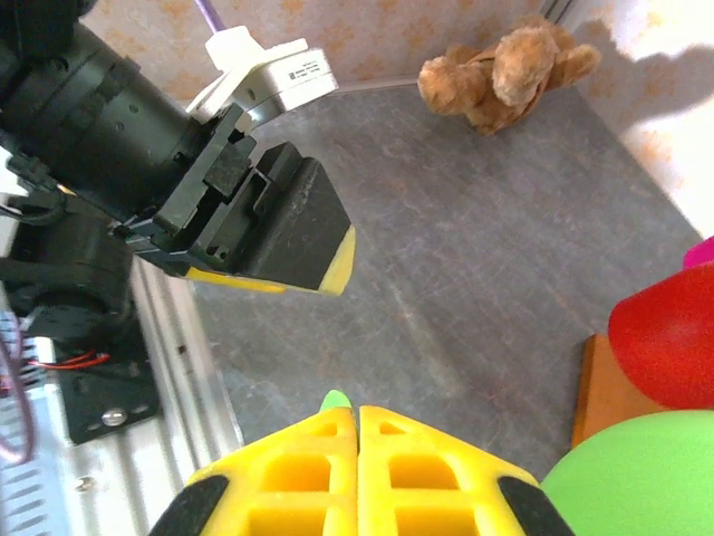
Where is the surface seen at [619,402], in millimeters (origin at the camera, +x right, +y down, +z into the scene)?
(268, 143, 448)

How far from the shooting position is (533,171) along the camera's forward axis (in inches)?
24.72

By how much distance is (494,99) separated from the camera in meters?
0.585

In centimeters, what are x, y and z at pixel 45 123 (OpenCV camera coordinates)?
(-11.1, -4.9, 15.1)

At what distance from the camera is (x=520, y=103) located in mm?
558

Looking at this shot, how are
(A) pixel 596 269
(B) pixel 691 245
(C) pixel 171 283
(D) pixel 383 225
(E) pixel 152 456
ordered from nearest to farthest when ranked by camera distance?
(E) pixel 152 456 < (C) pixel 171 283 < (D) pixel 383 225 < (A) pixel 596 269 < (B) pixel 691 245

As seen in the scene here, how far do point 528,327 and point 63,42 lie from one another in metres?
0.475

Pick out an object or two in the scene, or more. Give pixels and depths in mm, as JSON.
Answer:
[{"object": "bear", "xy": [508, 73], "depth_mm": 495}]

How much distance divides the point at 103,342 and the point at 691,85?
79.6cm

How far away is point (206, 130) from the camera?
0.615ft

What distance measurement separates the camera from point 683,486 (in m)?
0.114

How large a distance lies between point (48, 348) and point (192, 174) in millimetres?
300

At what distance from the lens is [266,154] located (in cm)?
19.0

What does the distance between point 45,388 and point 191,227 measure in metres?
0.286

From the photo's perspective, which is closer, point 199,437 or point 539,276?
point 199,437

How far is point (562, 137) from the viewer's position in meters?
0.685

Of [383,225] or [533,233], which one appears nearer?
[383,225]

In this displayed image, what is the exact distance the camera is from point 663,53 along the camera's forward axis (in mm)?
637
